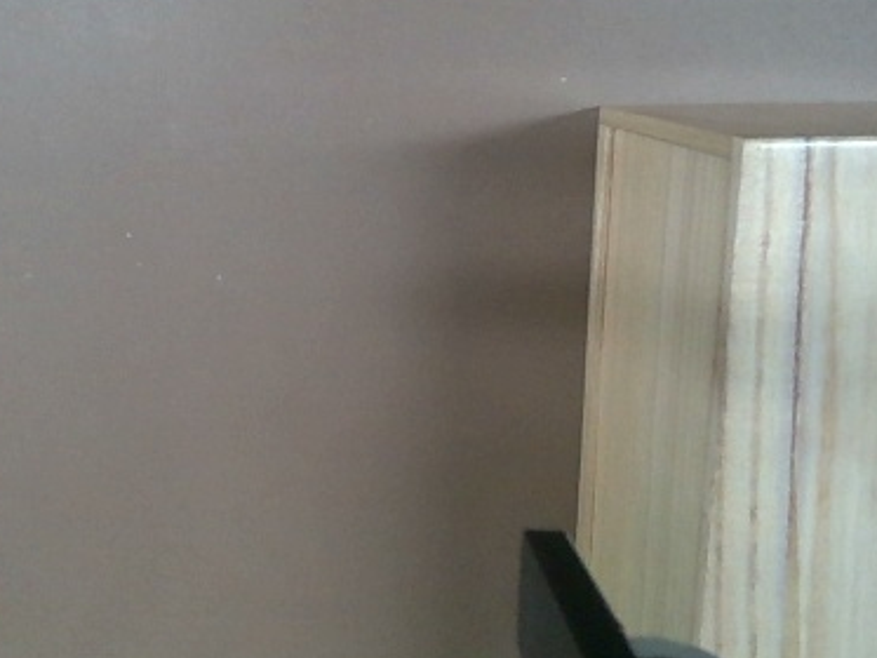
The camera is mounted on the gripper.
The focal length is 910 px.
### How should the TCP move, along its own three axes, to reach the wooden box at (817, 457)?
right: 237 mm, down: 57 mm and forward: 238 mm

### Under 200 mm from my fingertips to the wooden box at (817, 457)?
no

